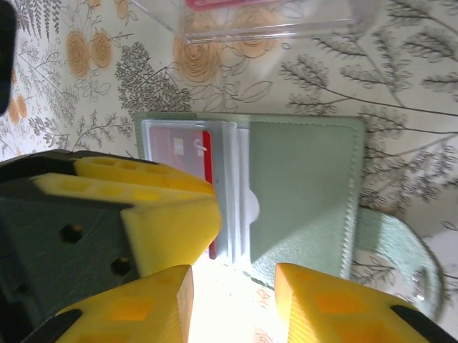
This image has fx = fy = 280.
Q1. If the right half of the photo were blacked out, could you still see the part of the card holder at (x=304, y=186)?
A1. no

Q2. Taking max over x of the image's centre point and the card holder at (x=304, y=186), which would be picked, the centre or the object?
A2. the object

